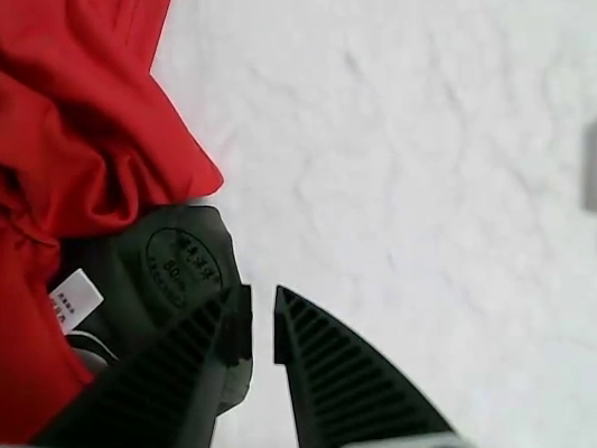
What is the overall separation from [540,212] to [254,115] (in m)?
0.12

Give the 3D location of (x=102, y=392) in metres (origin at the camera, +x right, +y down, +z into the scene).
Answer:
(-0.036, 0.031, 0.091)

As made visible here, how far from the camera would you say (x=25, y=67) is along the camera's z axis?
6.28 inches

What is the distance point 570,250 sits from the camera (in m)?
0.20

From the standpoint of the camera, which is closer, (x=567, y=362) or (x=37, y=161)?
(x=37, y=161)

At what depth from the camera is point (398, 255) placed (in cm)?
20.9

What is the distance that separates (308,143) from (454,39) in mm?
65

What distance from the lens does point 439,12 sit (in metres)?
0.19

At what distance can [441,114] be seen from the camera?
0.643 ft

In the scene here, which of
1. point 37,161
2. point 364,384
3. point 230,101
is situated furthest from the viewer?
point 230,101

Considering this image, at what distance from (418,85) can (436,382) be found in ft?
0.41

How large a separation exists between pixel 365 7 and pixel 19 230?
0.479 ft

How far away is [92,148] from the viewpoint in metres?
0.17

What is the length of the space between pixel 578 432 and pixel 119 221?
0.686ft

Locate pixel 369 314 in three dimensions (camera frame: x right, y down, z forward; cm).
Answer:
(3.0, 3.8, 21.4)

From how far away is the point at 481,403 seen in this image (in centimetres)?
22.1

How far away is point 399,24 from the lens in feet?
0.62

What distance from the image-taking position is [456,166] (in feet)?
0.66

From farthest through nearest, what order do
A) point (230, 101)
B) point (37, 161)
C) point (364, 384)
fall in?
point (230, 101), point (37, 161), point (364, 384)

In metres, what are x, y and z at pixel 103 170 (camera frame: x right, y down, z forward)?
(-0.068, -0.019, 0.174)

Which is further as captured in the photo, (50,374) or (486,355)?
(486,355)

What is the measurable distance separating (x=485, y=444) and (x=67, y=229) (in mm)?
194
